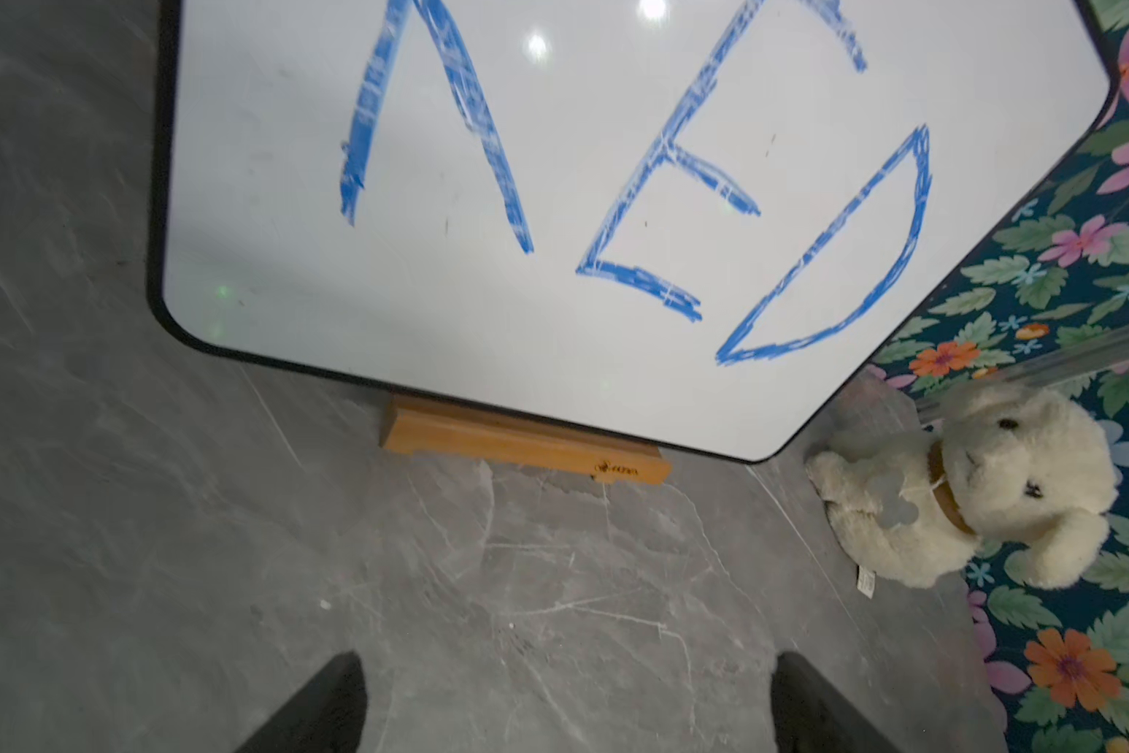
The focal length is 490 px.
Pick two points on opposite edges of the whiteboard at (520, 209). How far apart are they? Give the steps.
Actual size ≈ 44.2 cm
Endpoints: (154, 209), (1011, 209)
Size in the image = 1011 − 154 = 857 px
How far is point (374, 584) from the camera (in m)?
0.267
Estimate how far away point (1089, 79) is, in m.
0.259
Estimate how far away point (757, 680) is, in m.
0.401
